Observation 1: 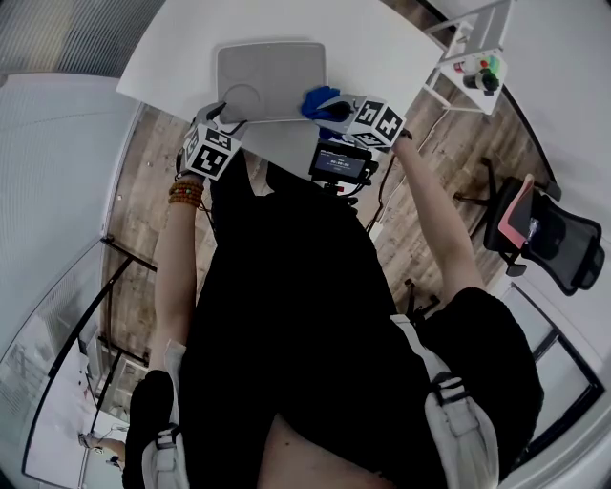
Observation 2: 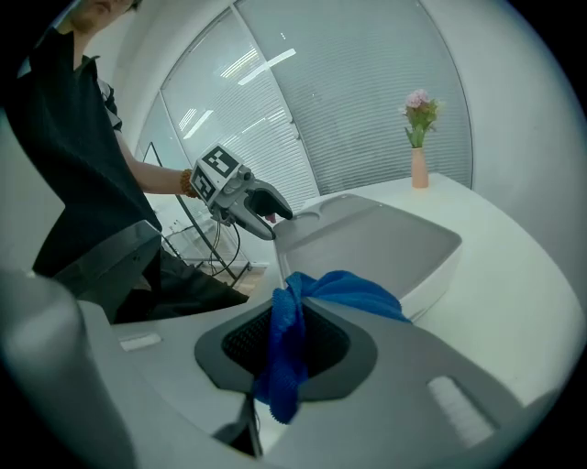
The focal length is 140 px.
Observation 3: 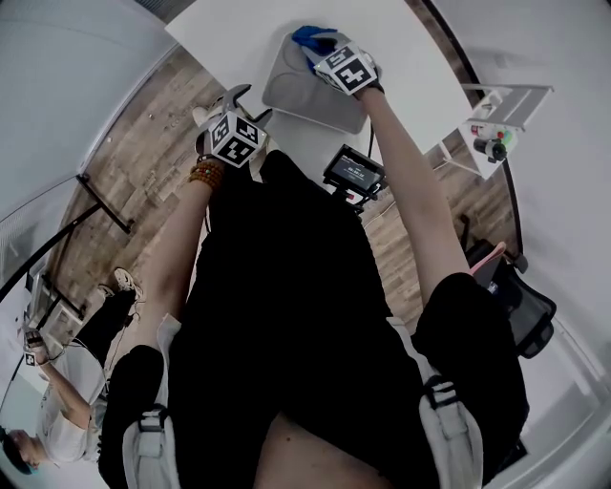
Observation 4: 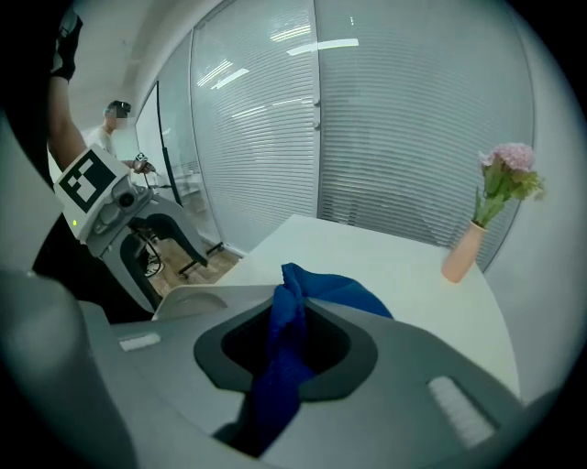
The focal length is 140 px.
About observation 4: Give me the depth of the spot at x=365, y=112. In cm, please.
41.7 centimeters.
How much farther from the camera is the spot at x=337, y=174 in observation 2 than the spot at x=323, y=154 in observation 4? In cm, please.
21.5 centimeters.
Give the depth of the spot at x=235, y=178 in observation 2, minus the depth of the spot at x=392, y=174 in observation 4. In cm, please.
-26.6 centimeters.
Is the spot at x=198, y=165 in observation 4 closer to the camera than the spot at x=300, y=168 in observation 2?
No.
